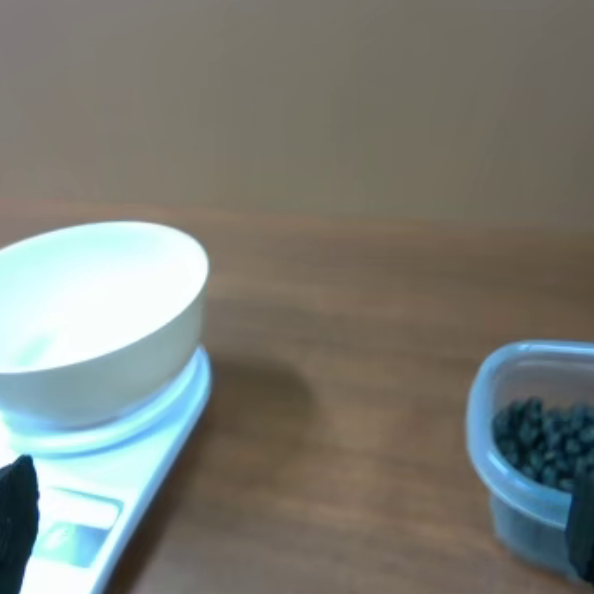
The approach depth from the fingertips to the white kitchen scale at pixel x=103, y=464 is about 184mm.
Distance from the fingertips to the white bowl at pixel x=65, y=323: 366mm.
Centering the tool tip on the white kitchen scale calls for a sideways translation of 123mm to the left.
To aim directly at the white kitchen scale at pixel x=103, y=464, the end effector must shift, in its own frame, down.
